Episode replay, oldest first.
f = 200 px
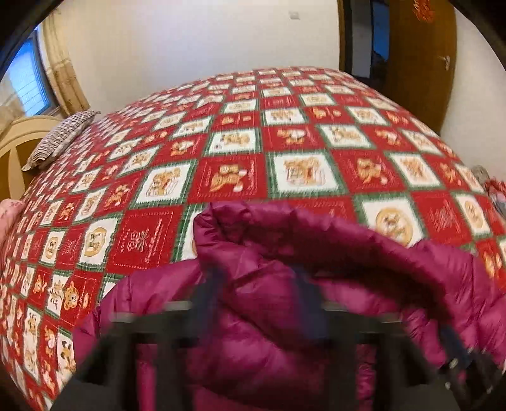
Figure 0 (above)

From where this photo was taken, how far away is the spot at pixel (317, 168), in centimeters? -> Roughly 22.8 cm.
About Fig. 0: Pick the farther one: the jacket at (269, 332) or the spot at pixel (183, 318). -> The jacket at (269, 332) sits farther back.
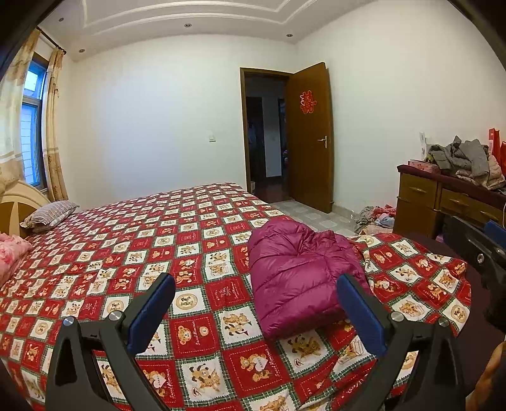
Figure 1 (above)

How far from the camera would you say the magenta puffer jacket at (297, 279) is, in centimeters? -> 31.8 cm.
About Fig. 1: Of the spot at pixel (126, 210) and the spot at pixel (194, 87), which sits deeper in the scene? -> Probably the spot at pixel (194, 87).
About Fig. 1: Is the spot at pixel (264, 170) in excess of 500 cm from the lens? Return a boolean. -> false
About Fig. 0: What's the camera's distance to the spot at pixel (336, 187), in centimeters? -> Approximately 20.4 cm.
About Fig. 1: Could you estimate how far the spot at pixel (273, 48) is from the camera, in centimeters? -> 203.8 cm or so.
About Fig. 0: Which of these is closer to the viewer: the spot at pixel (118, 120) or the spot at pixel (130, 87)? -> The closer one is the spot at pixel (118, 120).
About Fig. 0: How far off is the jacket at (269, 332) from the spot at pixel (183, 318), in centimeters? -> Roughly 6.2 cm.
